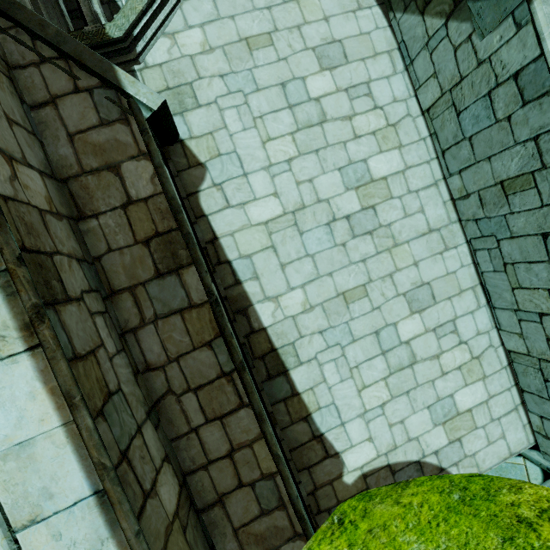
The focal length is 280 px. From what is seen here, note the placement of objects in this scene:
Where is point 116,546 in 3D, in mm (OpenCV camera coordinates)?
(-1033, 1766, 1791)

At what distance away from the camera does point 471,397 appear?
4098 mm

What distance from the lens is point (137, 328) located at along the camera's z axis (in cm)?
278

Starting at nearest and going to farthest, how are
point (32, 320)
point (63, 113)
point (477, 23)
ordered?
point (32, 320) < point (63, 113) < point (477, 23)

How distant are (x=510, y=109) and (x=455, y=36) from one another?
3.57 feet

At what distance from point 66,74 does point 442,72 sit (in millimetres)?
4242

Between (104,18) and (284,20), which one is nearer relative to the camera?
(104,18)

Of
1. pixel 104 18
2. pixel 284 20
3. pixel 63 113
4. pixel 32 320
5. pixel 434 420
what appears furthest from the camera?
pixel 434 420

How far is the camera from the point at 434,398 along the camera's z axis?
4012 mm

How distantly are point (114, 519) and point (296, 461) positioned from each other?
253 centimetres

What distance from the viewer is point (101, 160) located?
8.98ft

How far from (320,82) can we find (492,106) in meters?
2.10

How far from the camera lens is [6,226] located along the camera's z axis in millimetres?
1717

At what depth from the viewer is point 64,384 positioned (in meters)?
1.72

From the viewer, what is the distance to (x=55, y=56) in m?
2.69

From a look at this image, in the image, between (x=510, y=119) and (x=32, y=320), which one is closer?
(x=32, y=320)

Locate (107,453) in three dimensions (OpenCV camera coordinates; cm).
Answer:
(-110, 117, 181)

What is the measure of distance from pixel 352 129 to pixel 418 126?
103cm

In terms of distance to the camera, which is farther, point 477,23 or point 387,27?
point 387,27

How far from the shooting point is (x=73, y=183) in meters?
2.69

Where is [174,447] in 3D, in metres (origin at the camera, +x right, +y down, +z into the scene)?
(-1.03, 1.77, 2.82)

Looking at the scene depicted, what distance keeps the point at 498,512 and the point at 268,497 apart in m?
2.43

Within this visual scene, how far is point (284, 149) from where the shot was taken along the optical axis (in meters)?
3.72
